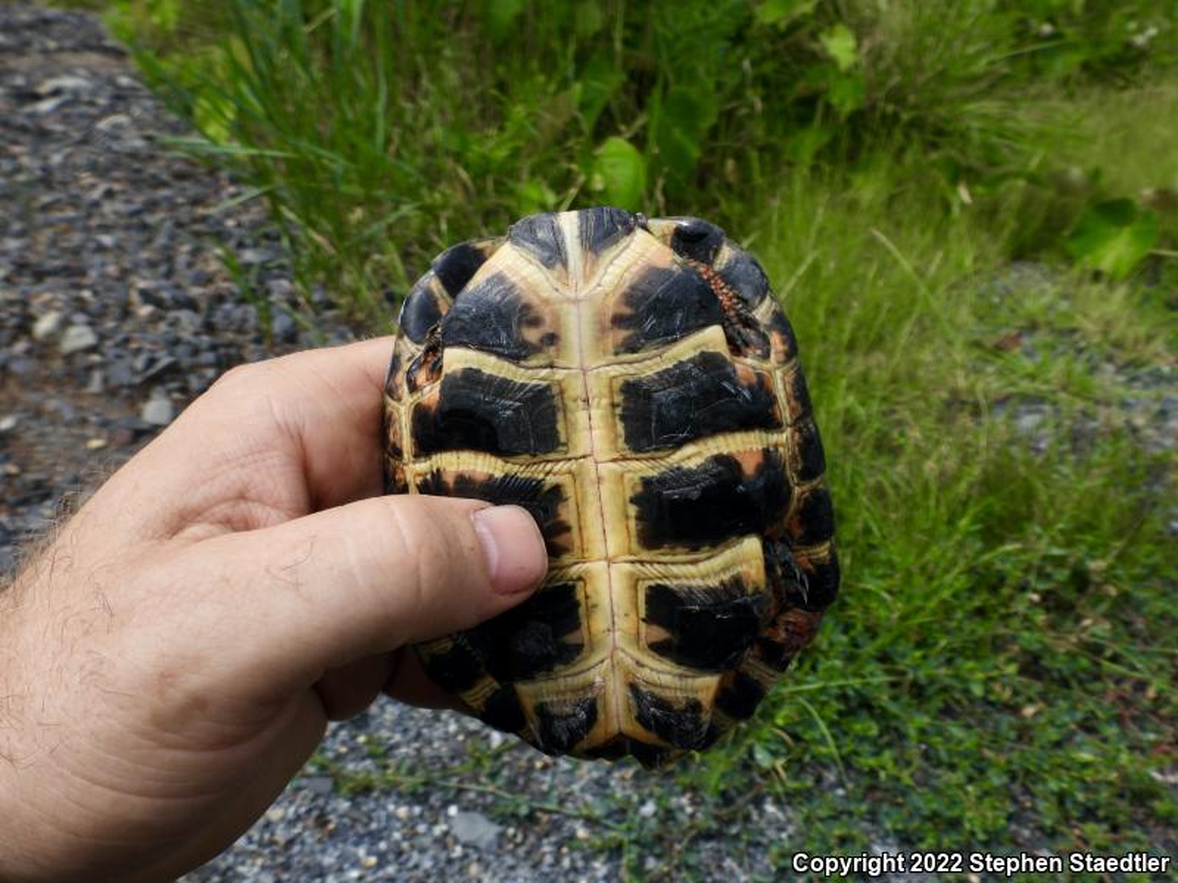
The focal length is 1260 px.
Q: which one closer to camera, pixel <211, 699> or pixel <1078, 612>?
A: pixel <211, 699>
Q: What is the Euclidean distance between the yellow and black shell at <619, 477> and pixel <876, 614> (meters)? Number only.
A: 0.174
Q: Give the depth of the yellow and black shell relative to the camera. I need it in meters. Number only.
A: 0.295
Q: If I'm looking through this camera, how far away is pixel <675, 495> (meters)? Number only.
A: 0.293
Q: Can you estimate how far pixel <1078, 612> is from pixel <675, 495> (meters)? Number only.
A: 0.217
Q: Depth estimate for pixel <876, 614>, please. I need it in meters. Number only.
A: 0.433
